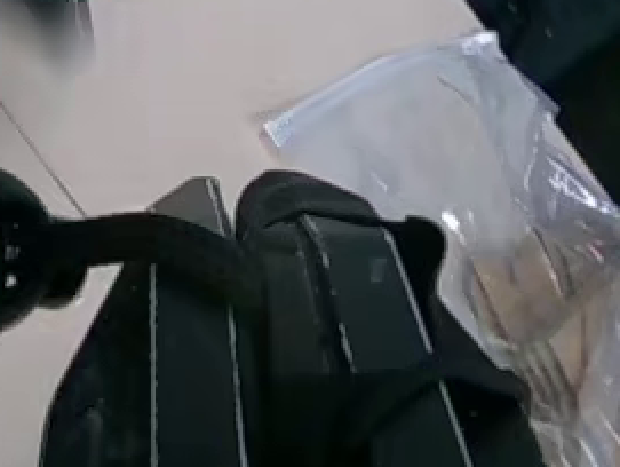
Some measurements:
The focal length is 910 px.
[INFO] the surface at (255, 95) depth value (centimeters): 37.8
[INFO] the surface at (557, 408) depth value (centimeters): 39.2
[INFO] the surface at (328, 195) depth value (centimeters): 8.6
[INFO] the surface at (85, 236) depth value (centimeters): 8.2
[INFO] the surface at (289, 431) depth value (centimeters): 6.6
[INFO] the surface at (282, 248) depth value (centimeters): 7.7
